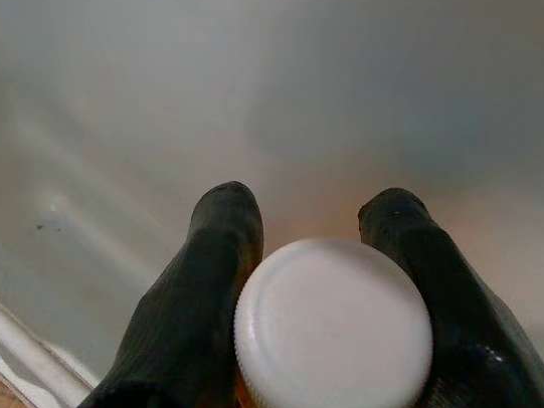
From where this photo was taken, how far away is the white-capped jar @ (333, 331)? Round it.

6 centimetres.

Not the pixel distance, the real one: how far is the white-capped jar @ (333, 331) from the spot at (217, 309)? Round it.

2 centimetres.

Give me the range from the camera to the spot at (379, 315). Round it.

6 centimetres.

Let me know the depth of the spot at (356, 251). Round it.

6 centimetres.

